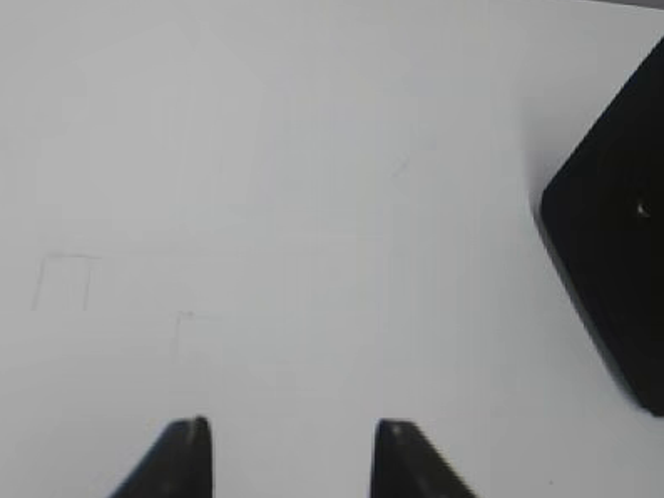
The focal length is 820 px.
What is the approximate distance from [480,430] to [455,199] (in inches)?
6.27

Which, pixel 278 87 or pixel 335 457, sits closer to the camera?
pixel 335 457

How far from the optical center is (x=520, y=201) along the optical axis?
512 mm

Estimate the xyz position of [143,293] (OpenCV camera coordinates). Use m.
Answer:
(-0.095, 0.022, 0.408)

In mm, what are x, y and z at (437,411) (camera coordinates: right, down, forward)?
(50, 78, 395)

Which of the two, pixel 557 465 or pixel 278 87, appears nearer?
pixel 557 465

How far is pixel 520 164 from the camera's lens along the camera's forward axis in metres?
0.537

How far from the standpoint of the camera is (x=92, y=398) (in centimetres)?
36.2

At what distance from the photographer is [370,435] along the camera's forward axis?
376mm

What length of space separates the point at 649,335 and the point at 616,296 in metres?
0.028

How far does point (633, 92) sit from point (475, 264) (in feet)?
0.391

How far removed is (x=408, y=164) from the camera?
1.700 feet

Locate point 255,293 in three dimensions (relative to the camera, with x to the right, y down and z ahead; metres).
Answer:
(-0.040, 0.023, 0.421)

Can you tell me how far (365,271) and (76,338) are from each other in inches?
6.18

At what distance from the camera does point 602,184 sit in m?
0.447

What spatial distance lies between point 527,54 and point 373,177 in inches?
7.89

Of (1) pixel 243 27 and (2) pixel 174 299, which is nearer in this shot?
(2) pixel 174 299

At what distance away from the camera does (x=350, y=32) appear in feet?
2.002

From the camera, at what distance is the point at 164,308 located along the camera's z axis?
40.4 cm

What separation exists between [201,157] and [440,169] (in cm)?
15.0

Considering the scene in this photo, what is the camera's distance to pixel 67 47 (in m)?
0.538
